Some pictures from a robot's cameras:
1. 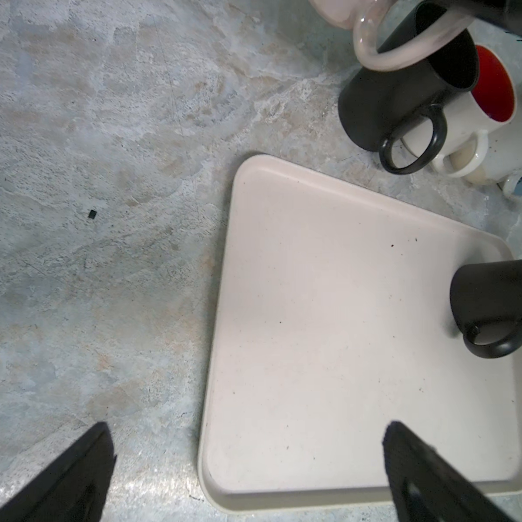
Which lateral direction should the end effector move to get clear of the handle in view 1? left
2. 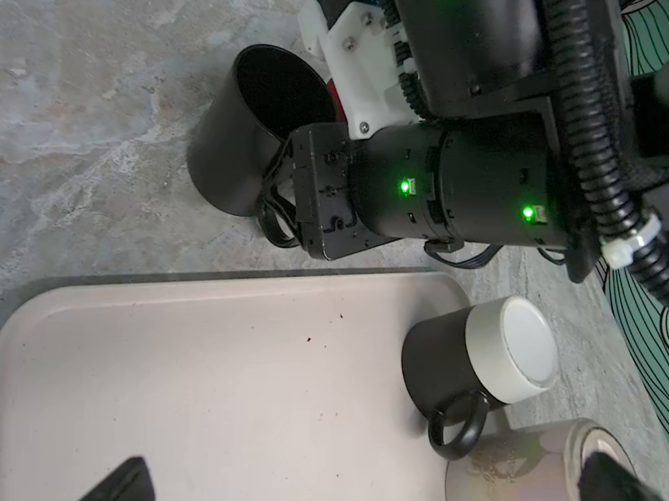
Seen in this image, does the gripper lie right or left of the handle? left
